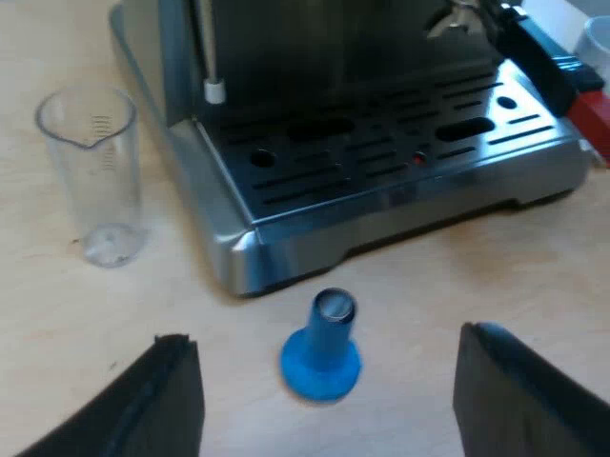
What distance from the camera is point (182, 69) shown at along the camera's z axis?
394 millimetres

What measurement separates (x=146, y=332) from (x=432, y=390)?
0.184 metres

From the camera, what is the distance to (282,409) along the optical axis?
34.4 centimetres

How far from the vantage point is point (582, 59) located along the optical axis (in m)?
0.519

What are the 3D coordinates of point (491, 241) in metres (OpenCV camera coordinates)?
(0.141, -0.001, 0.459)

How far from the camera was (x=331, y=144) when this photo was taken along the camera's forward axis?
0.424m

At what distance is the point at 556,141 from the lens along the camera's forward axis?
461 mm

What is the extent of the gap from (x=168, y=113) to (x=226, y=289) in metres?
0.137

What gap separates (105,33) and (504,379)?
23.25 inches

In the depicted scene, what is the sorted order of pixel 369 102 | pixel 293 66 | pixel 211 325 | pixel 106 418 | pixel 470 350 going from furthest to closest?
1. pixel 369 102
2. pixel 293 66
3. pixel 211 325
4. pixel 470 350
5. pixel 106 418

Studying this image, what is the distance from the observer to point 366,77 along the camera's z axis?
1.557 feet

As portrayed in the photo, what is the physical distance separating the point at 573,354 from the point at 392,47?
268 mm

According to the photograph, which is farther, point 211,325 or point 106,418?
point 211,325

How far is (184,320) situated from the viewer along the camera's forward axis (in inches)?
14.78

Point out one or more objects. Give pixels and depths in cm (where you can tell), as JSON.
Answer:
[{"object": "empty clear measuring glass", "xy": [95, 176]}, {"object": "steam wand", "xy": [210, 57], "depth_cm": 37.9}, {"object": "blue tamper", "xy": [322, 347], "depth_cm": 32.3}]

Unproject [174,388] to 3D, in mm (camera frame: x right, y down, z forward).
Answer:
(-24, 25, 100)

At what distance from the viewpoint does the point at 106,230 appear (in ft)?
1.207

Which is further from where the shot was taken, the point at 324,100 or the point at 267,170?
the point at 324,100
